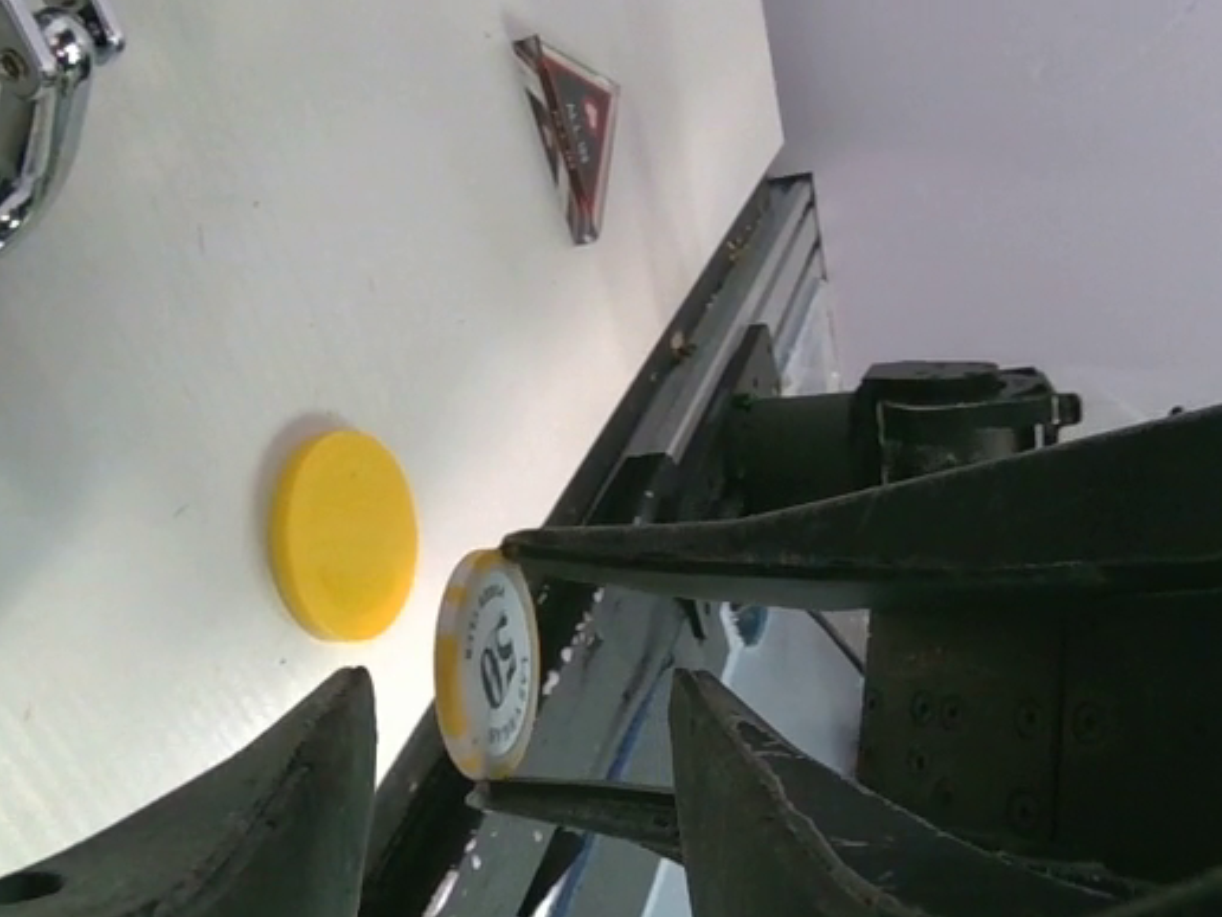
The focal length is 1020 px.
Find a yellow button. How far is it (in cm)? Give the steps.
Location: (342, 510)
Edge pixels: (342, 432), (342, 640)
Apparent span = 640 − 432 = 208 px
Actual span ≈ 4.8 cm
Depth = focal length × actual span / apparent span = 1020 × 4.8 / 208 = 23.5 cm
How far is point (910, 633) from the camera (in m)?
0.192
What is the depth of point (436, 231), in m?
0.283
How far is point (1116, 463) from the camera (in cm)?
13.5
